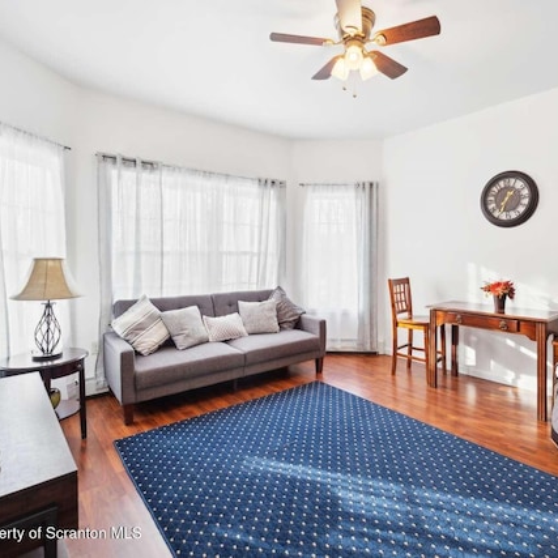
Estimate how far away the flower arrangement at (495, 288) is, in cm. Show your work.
Edges: (480, 288), (515, 292)
Real size ≈ 32.6 cm
Apparent size = √((515 − 480)² + (292 − 288)²) = 35 px
Focal length ≈ 360 px
Depth = focal length × real size / apparent size = 360 × 32.6 / 35 = 335.3 cm
